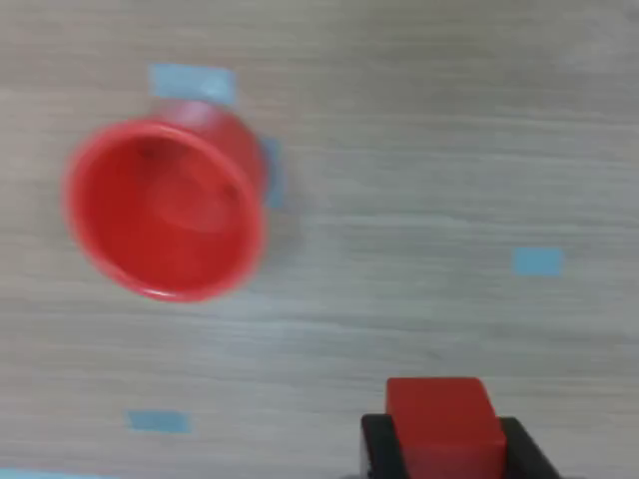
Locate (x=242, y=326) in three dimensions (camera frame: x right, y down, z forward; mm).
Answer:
(-51, 57, 409)

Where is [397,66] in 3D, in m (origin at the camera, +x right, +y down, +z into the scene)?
(0.041, -0.092, 0.320)

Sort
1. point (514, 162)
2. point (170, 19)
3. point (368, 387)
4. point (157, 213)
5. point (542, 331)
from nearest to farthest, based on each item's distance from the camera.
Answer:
point (170, 19) < point (514, 162) < point (157, 213) < point (542, 331) < point (368, 387)

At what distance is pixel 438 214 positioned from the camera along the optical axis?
358 millimetres

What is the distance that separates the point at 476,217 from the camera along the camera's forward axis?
35.7 cm

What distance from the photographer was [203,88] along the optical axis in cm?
33.4

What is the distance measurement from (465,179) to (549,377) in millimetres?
156

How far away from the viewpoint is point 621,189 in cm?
34.2

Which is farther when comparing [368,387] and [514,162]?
[368,387]

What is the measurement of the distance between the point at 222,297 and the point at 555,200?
0.698 feet

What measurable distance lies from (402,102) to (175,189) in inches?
5.53

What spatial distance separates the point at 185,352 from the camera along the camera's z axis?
424 millimetres

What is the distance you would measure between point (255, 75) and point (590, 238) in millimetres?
212

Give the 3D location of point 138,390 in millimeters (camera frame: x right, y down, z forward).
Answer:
(-130, 108, 444)

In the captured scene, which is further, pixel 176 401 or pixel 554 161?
pixel 176 401

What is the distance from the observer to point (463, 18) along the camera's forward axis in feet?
1.005

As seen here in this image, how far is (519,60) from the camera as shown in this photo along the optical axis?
31.3 cm

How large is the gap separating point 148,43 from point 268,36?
64 millimetres

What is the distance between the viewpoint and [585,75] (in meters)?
0.314

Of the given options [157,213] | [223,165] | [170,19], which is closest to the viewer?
[223,165]

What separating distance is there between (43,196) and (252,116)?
0.142m

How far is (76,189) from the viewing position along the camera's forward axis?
28.8cm
